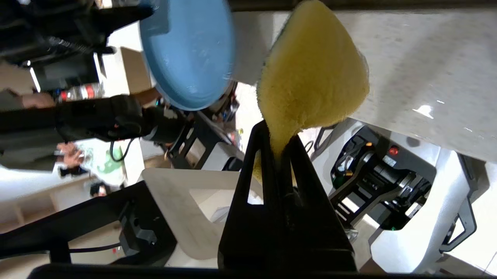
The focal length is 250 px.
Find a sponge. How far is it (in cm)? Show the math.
Position in the image: (314, 73)
Endpoints: (257, 100), (353, 42)
Size in the image = sqrt((353 - 257)^2 + (100 - 42)^2) = 112 px
True size: about 5.1 cm
Distance = focal length * true size / size in the image = 250 * 5.1 / 112 = 11.4 cm
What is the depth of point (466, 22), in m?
0.169
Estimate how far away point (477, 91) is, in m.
0.174
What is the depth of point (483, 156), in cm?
18.2
